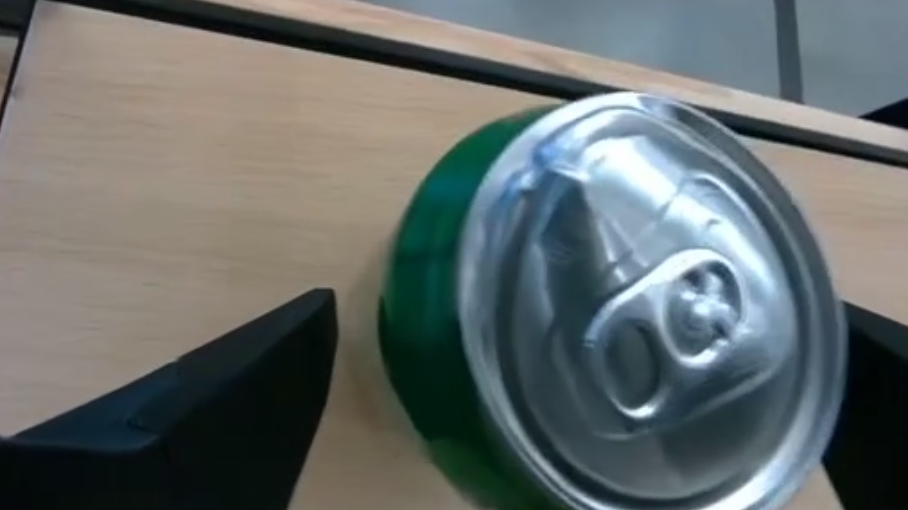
lens-to-can located at [611, 320] distance (mm)	82
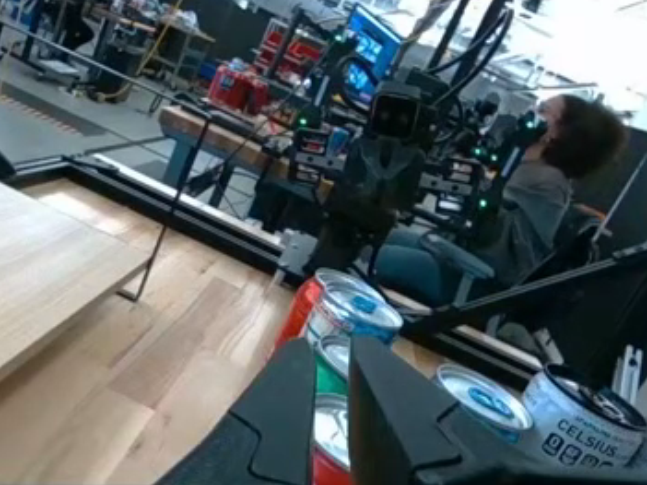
lens-to-green can located at [340, 360] distance (mm)	93
